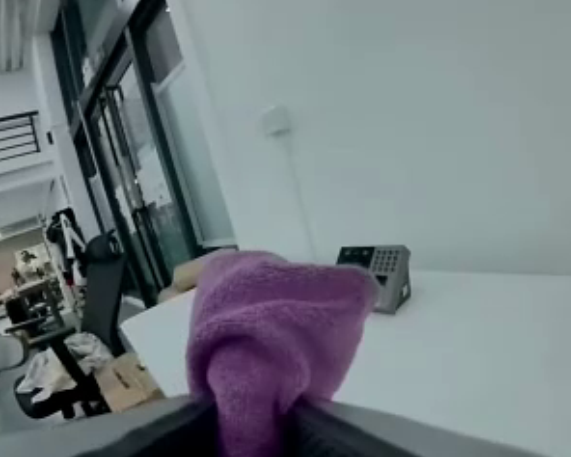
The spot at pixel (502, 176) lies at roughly 0.6 m from the camera.
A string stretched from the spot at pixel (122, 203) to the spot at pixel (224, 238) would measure 1.7 m.
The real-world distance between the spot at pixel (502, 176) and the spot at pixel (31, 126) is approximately 6.7 m.
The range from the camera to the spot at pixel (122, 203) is 3.0 m.
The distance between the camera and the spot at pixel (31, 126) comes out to 4.3 m.
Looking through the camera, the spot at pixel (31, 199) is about 4.4 m away.
